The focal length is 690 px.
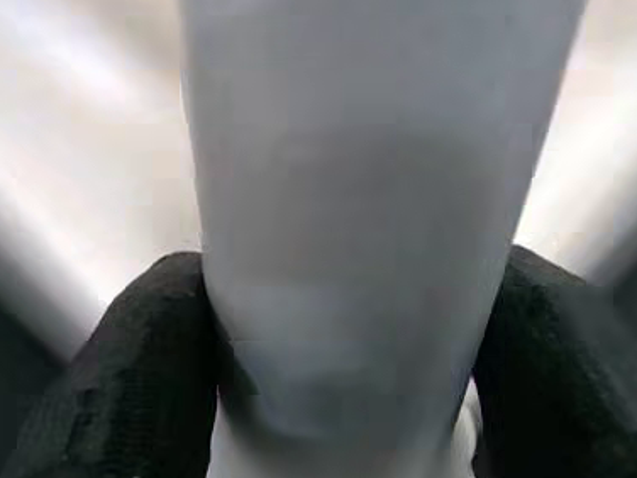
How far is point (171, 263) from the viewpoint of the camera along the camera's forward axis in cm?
8.2

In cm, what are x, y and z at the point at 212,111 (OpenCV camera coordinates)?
(-0.9, -1.1, 6.1)

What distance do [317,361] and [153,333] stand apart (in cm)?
1.7

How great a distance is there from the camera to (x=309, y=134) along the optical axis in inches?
2.25

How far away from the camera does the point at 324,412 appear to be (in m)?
0.078

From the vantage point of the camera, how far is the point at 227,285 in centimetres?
7.2

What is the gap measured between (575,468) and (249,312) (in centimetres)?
3.4

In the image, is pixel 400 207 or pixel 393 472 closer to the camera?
pixel 400 207

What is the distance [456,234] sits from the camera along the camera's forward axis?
0.063 meters

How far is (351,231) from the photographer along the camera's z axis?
61 millimetres

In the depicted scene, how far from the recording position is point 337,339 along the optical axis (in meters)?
0.070

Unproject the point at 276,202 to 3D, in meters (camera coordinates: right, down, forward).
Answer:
(-0.004, -0.003, 0.061)

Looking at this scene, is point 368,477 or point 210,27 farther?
point 368,477

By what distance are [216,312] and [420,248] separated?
26mm

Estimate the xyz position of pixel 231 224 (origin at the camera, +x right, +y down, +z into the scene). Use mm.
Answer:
(-8, -1, 66)

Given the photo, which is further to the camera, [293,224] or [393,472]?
[393,472]

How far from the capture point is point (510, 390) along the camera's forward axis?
73mm

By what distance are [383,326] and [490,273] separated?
12 millimetres

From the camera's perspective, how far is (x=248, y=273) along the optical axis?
68mm

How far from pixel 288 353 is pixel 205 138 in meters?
0.024

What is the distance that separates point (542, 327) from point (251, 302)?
0.097 feet
